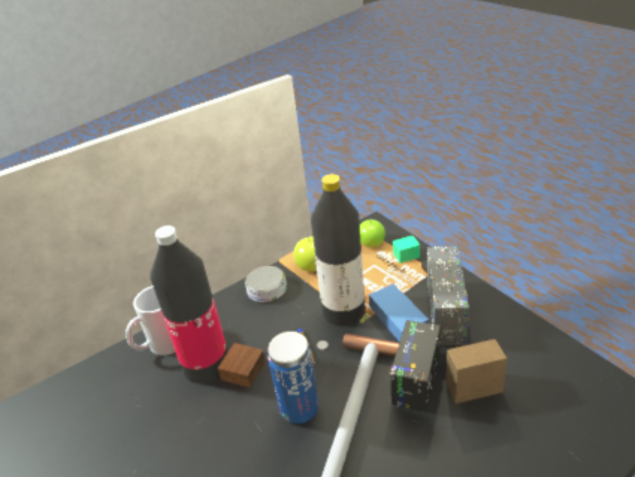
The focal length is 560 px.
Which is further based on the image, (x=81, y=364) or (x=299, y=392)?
(x=81, y=364)

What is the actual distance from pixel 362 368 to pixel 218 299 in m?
0.375

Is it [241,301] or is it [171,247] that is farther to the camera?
[241,301]

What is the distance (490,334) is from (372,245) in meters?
0.337

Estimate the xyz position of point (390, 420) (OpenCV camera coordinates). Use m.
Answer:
(0.120, 0.298, 0.940)

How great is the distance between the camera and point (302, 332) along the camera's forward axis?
3.616 feet

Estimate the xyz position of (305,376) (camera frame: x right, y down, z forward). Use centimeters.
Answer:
(-1.8, 21.4, 89.2)

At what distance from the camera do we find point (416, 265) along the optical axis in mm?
1236

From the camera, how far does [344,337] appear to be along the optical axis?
41.71 inches

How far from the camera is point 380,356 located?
41.26 inches

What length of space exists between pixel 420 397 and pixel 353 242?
0.919ft

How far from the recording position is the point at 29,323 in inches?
55.56

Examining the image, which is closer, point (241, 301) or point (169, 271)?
point (169, 271)

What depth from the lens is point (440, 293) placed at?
3.360 feet

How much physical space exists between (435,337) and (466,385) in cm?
9.1

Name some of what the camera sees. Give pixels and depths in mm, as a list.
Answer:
- bottle [338,254]: 1008 mm
- block [395,308]: 1091 mm
- box [447,295]: 1019 mm

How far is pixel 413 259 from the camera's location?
1.252 metres

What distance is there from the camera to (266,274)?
1.213 meters
